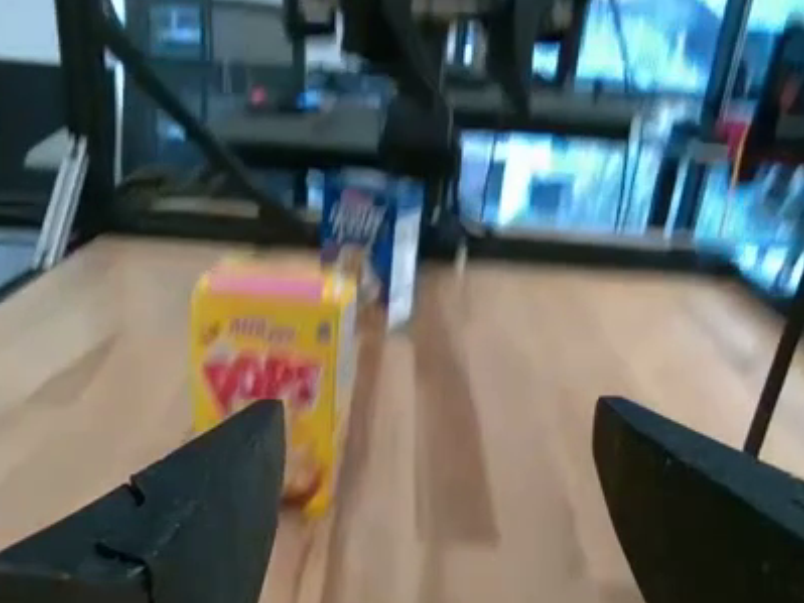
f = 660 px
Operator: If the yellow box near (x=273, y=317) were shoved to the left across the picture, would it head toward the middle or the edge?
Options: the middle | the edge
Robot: the edge
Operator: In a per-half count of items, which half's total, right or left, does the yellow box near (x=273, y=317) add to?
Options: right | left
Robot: left
